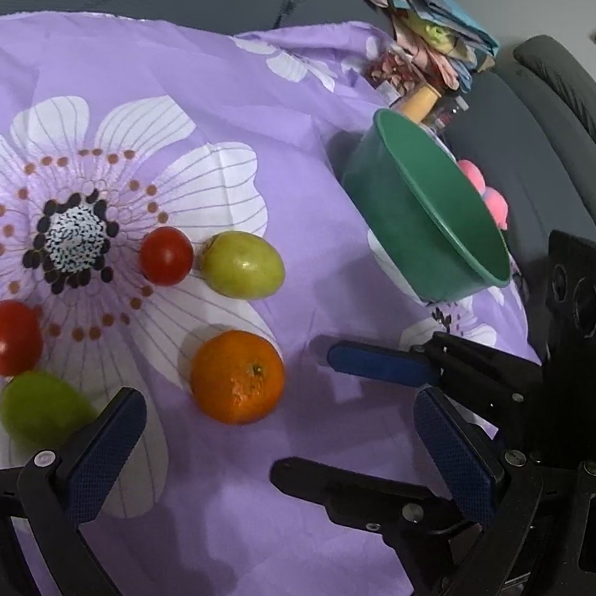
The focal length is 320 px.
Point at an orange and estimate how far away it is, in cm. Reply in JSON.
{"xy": [238, 376], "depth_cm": 12.4}
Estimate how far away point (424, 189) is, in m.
0.356
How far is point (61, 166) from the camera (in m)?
0.123
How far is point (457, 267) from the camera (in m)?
0.213
